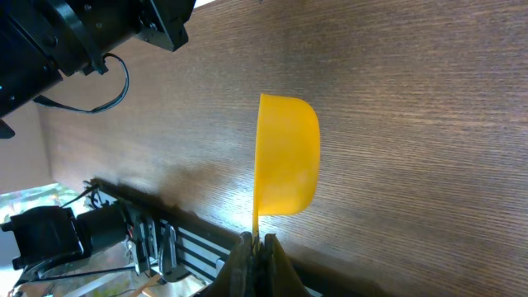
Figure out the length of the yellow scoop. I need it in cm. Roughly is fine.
around 5 centimeters
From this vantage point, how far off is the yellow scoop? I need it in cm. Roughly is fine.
around 10 centimeters
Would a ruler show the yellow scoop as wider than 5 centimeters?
no
